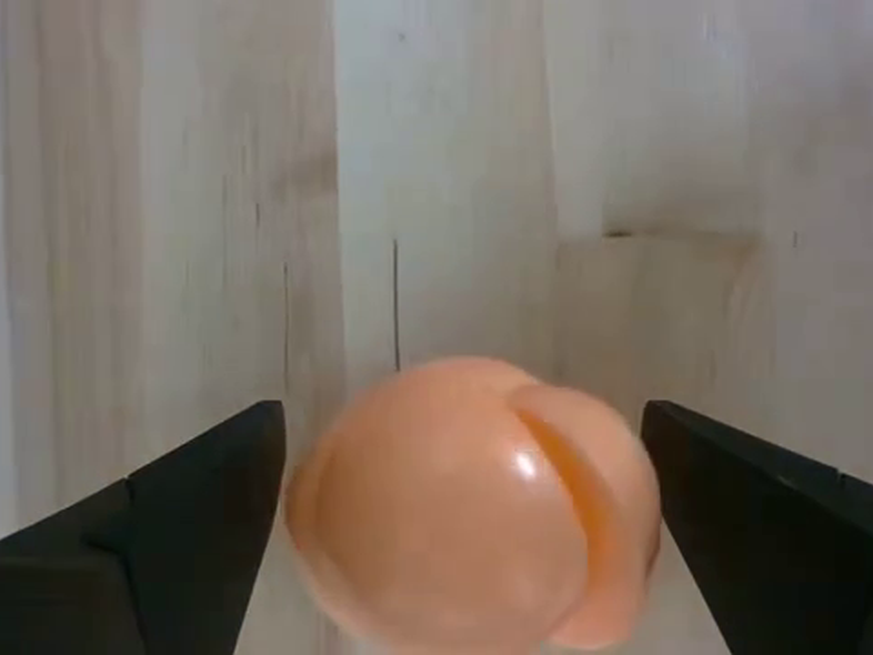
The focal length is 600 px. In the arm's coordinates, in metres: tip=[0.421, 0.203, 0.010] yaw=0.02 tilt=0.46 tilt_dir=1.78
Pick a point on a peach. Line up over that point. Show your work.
Peach: at (471, 504)
Where the gripper would land: (483, 425)
Offset right in the image ≈ -0.001 m
Offset up in the image ≈ -0.009 m
Image right, in the arm's axes = (cos(yaw), sin(yaw)) = (cos(0.02), sin(0.02)) = (1.000, 0.020)
Image up, in the arm's axes = (-sin(yaw), cos(yaw)) = (-0.020, 1.000)
Move = offset right · image right + offset up · image up = -0.001 · (1.000, 0.020) + (-0.009) · (-0.020, 1.000) = (-0.001, -0.009) m
Target = tip + move = (0.421, 0.203) + (-0.001, -0.009) = (0.420, 0.194) m
Length of the move = √((-0.001)² + (-0.009)²) = 0.009 m
Lined up before moving (within 0.02 m)? 0.009 < 0.02, so yes
